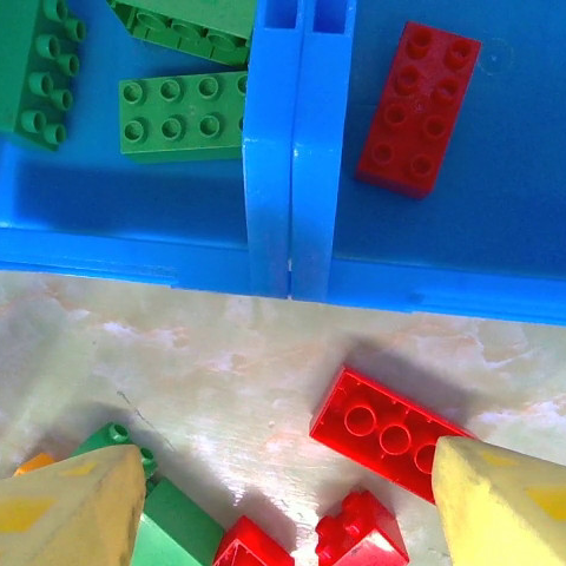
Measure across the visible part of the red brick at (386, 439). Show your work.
Real size ≈ 3.3 cm
Endpoints: (370, 469), (407, 400)
Size in pixels = √((407 − 370)² + (469 − 400)²) = 78 px
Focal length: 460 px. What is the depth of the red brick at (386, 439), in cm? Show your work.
Distance from the camera = focal length × real size ÷ size in pixels = 460 × 3.3 ÷ 78 = 19.5 cm
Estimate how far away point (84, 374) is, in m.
0.219
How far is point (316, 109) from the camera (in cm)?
9.9
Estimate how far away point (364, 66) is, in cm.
20.5
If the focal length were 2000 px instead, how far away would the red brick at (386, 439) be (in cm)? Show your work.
Distance from the camera = focal length × real size ÷ size in pixels = 2000 × 3.3 ÷ 78 = 84.6 cm
